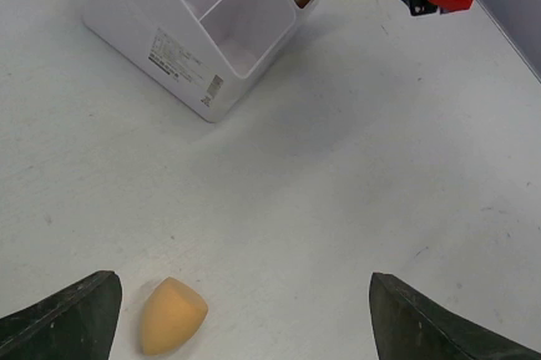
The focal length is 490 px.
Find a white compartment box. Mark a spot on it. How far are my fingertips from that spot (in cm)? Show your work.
Where the fingertips would meet: at (242, 284), depth: about 14.9 cm
White compartment box: at (237, 15), depth: about 42.5 cm
Forward = object depth - fingertip depth = 42.5 - 14.9 = 27.6 cm
Right of the fingertips: about -1.4 cm
Down from the fingertips: about -20.3 cm
Distance = sqrt(forward^2 + right^2 + down^2) = sqrt(27.6^2 + (-1.4)^2 + (-20.3)^2) = 34.3 cm
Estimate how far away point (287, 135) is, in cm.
45.2
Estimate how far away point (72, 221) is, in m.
0.353
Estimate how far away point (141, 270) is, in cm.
36.0
